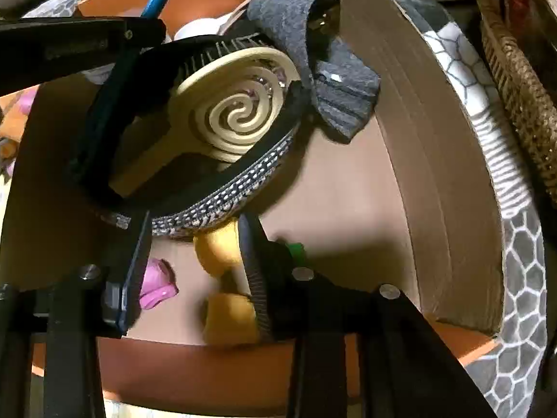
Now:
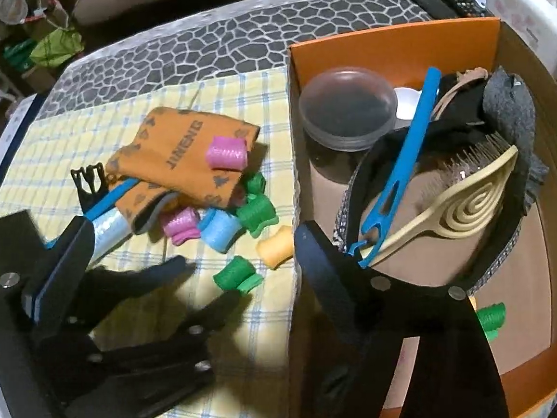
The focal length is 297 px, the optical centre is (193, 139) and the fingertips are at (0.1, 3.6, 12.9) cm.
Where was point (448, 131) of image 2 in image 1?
[201, 44]
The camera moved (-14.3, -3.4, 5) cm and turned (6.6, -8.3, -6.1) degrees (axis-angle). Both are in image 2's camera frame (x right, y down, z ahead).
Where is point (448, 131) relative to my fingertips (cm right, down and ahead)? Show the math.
In image 1: (201, 44)
Lens distortion: too large to triangulate
Estimated depth ≈ 15.5 cm
Right of the camera ≈ 18.3 cm
Down from the camera ≈ -0.6 cm
Offset = (right, down, depth) − fingertips = (18.3, -0.6, 15.5) − (0.1, 3.6, 12.9) = (18.2, -4.2, 2.6) cm
Would the fingertips close on that exact spot? no
